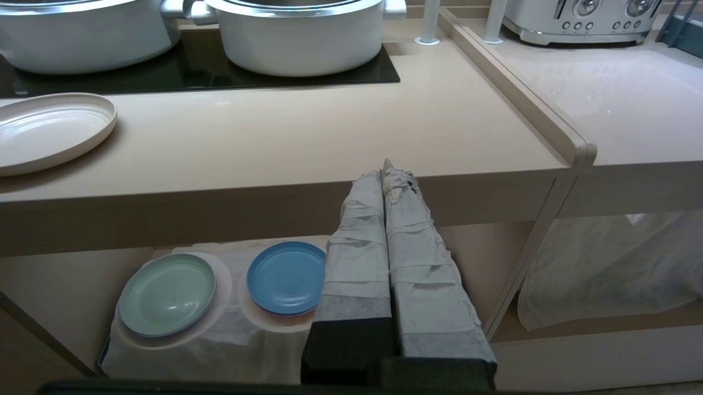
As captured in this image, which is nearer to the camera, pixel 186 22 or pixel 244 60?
pixel 244 60

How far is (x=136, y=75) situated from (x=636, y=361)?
1.377 m

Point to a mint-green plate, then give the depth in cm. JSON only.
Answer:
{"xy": [167, 293], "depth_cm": 78.5}

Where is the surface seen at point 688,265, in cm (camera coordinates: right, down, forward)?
(78.4, 14.9, 80.9)

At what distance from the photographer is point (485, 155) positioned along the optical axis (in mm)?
465

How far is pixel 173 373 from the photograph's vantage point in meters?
0.702

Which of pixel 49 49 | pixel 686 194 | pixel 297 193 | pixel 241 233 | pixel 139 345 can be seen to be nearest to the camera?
pixel 297 193

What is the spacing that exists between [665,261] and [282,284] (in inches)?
34.65

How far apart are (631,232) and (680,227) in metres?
0.112

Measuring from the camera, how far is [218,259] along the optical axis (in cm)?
85.7

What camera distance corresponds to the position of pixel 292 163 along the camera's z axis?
0.451 metres

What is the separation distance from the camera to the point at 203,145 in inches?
18.99

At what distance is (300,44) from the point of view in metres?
0.589

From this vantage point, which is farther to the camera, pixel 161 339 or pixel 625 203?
pixel 161 339

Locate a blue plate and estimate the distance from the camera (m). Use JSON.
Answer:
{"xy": [286, 276], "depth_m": 0.822}

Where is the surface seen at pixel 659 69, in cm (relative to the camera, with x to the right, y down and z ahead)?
(61.6, -26.4, 69.3)

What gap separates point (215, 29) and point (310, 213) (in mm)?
632

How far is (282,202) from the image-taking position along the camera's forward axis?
0.437 metres

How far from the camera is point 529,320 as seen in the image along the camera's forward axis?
82.1 centimetres
